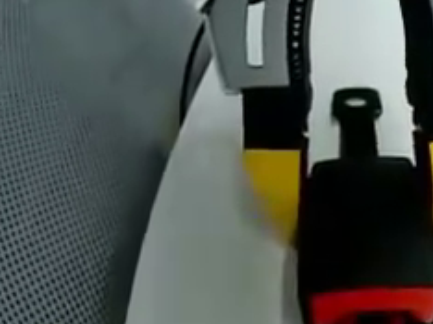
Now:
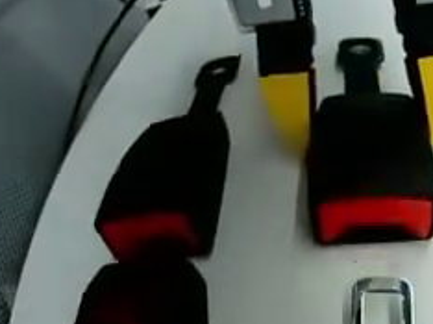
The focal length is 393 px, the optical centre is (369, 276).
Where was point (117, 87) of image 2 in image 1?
[213, 101]
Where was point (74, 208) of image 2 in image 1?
[195, 241]
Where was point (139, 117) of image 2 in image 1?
hidden
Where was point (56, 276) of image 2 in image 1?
out of view
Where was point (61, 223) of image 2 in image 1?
[179, 259]
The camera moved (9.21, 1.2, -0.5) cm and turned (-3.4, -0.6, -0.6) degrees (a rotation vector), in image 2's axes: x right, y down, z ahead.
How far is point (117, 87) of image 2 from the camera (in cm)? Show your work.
Same point in image 1: (213, 101)
Lens distortion: too large to triangulate
Estimated depth ≈ 23.1 cm
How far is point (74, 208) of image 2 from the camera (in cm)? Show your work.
Same point in image 1: (195, 241)
Lens distortion: too large to triangulate
Estimated depth ≈ 18.2 cm
